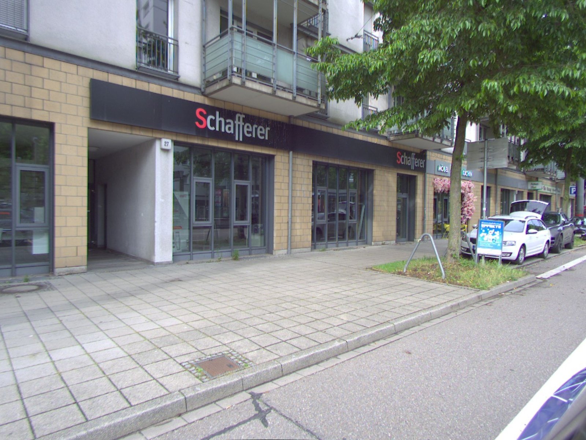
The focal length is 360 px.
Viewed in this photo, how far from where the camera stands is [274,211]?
36.5 ft

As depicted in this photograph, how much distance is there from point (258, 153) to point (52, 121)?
553cm

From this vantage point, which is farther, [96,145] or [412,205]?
[412,205]

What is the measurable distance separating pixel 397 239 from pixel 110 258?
39.6ft

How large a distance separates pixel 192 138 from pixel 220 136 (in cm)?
78

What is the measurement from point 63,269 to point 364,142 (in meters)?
10.6

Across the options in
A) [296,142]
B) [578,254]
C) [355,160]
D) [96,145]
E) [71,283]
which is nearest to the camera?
[71,283]

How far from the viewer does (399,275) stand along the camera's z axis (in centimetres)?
838

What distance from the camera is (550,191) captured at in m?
32.9

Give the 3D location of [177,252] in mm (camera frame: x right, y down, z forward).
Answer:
(-2998, 814, 9283)

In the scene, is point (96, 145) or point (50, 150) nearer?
point (50, 150)

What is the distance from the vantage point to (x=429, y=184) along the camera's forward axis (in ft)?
58.4

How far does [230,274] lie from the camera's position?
7779 millimetres

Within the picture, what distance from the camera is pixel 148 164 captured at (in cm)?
881

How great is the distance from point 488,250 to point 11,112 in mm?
11278

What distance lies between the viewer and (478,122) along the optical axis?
40.8 feet

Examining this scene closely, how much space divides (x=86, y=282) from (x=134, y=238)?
3.12m

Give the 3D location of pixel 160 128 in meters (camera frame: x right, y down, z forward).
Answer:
(-3.11, -2.06, 8.35)

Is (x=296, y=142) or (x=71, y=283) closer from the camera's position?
(x=71, y=283)

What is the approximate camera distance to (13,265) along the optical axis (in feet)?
22.5

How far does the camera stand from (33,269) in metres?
7.10

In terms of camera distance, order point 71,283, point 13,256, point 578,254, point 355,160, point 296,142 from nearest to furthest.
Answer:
1. point 71,283
2. point 13,256
3. point 296,142
4. point 355,160
5. point 578,254

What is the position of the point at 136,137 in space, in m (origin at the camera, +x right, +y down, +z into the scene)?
(-3.80, -1.92, 8.58)
